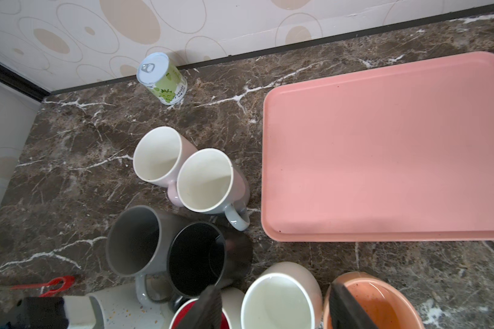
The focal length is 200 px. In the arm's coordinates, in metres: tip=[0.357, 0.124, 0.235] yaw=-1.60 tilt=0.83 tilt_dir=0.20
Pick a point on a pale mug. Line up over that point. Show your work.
Pale mug: at (164, 149)
Spot straight below the gripper: (310, 267)
Offset right in the picture ≈ -0.215 m
Offset up in the picture ≈ 0.167 m
Picture right, in the arm's axes = (cos(yaw), sin(yaw)) = (cos(-1.60), sin(-1.60)) = (-0.029, -1.000)
Picture up, in the arm's axes = (-sin(yaw), cos(yaw)) = (1.000, -0.029)
Move = offset right × picture right + offset up × picture up = -0.215 × (-0.029, -1.000) + 0.167 × (1.000, -0.029) = (0.173, 0.210) m
Target = tip + move = (0.357, 0.124) + (0.173, 0.210) = (0.530, 0.334) m
Distance to move = √(0.173² + 0.210²) = 0.272 m
Lined up already (within 0.02 m)? 0.272 ≥ 0.02, so no
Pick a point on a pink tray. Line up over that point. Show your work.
Pink tray: at (403, 153)
Spot straight below the gripper: (310, 267)
Offset right in the picture ≈ 0.152 m
Offset up in the picture ≈ 0.154 m
Picture right, in the arm's axes = (cos(yaw), sin(yaw)) = (cos(-1.60), sin(-1.60)) = (-0.029, -1.000)
Picture up, in the arm's axes = (-sin(yaw), cos(yaw)) = (1.000, -0.029)
Move = offset right × picture right + offset up × picture up = 0.152 × (-0.029, -1.000) + 0.154 × (1.000, -0.029) = (0.150, -0.156) m
Target = tip + move = (0.357, 0.124) + (0.150, -0.156) = (0.507, -0.032) m
Distance to move = √(0.150² + (-0.156)²) = 0.216 m
Lined up already (within 0.02 m)? 0.216 ≥ 0.02, so no
